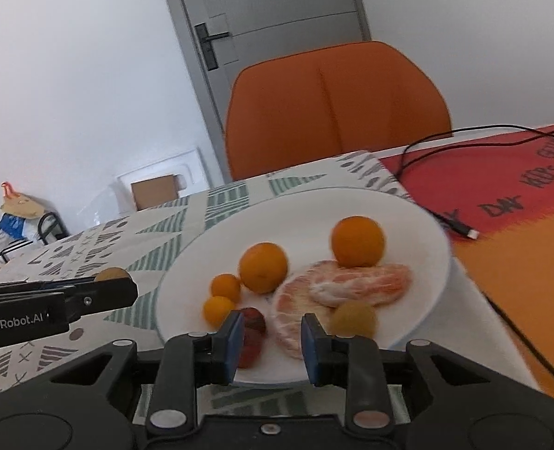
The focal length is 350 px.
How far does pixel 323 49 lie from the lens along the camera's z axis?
2.352 ft

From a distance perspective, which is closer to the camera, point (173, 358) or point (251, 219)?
point (173, 358)

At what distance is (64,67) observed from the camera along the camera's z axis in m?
1.37

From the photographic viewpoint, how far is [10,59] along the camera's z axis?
1278 mm

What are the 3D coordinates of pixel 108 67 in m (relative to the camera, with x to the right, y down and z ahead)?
(-0.812, -0.771, 1.412)

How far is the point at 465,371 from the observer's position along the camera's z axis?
6.9cm

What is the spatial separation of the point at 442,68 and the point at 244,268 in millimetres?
1082

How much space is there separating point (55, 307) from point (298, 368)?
129 mm

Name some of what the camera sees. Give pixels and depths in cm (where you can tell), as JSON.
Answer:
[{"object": "dark red fruit", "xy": [251, 336]}, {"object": "peeled citrus segments", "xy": [334, 292], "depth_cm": 20.8}]

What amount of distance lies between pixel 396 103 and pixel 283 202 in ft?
1.63

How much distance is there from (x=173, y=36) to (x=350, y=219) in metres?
1.54

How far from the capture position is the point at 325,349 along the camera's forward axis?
0.314ft

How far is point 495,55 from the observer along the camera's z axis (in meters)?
0.68

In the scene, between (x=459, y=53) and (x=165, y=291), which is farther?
(x=459, y=53)

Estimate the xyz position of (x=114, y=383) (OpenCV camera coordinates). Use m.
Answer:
(-0.036, 0.035, 0.065)

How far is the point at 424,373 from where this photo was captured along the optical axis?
0.07 meters

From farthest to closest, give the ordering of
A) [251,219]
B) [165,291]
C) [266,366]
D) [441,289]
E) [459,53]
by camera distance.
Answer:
[459,53] → [251,219] → [165,291] → [266,366] → [441,289]

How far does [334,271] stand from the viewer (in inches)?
8.95
